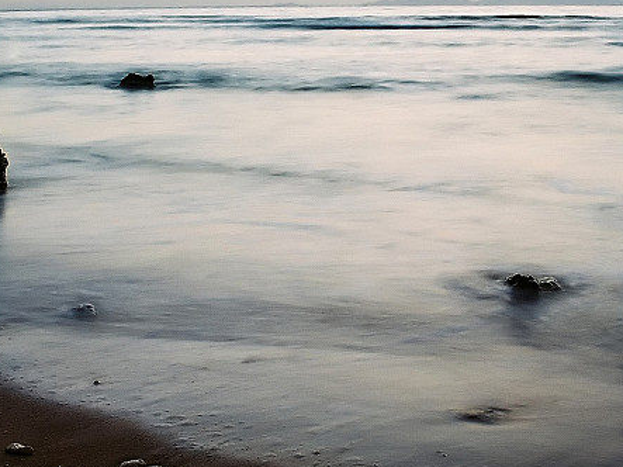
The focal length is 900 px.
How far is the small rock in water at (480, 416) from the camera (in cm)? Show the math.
Edges: (456, 415), (509, 415)
Physical size ≈ 18.3 cm
Size in the image = 509 - 456 = 53 px
Depth = focal length × physical size / size in the image = 900 × 18.3 / 53 = 310.8 cm
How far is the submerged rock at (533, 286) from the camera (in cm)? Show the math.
Edges: (503, 283), (562, 288)
Physical size ≈ 30.5 cm
Size in the image = √((562 - 503)² + (288 - 283)²) = 59 px
Depth = focal length × physical size / size in the image = 900 × 30.5 / 59 = 465.3 cm
